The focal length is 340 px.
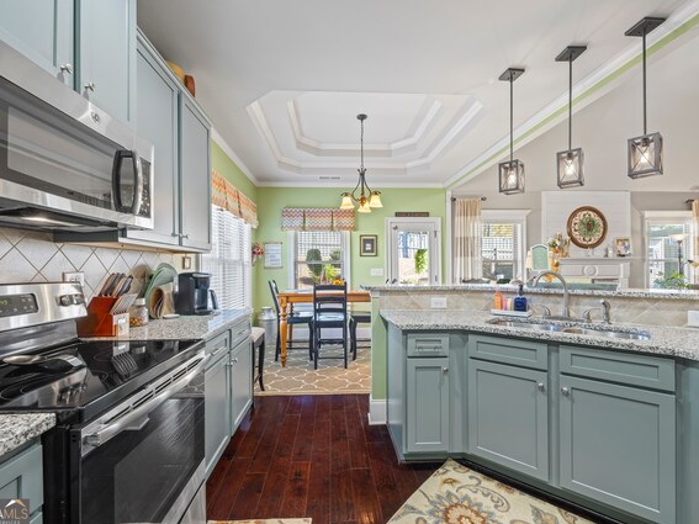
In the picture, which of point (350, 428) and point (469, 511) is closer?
point (469, 511)

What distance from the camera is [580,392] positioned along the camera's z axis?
1.73 m

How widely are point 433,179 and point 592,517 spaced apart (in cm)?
479

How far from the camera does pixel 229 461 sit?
2.23 meters

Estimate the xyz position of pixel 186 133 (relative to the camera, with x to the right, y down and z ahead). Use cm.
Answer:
(-108, -85, 227)

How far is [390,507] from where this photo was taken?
5.94 feet

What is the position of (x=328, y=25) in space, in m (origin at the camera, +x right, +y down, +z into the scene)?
(-0.12, -1.37, 2.00)

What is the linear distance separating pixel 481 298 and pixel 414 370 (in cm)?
99

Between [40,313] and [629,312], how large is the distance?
120 inches

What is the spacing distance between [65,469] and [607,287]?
9.47 ft

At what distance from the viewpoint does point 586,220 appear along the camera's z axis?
20.5ft

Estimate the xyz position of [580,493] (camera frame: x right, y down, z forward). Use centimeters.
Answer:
(115, 116, 174)

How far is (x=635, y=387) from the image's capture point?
5.22 feet

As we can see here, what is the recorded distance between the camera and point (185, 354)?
1.45m

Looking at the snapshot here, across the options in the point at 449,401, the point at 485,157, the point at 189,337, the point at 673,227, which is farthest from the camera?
the point at 673,227

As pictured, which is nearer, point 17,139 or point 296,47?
point 17,139

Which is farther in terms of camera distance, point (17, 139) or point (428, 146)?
point (428, 146)

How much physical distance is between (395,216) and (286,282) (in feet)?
7.25

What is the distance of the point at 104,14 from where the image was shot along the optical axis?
137cm

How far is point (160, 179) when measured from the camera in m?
1.95

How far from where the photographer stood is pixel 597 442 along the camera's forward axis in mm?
1687

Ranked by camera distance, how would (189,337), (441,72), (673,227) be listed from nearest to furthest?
(189,337), (441,72), (673,227)

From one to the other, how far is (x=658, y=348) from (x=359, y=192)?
4.88 metres
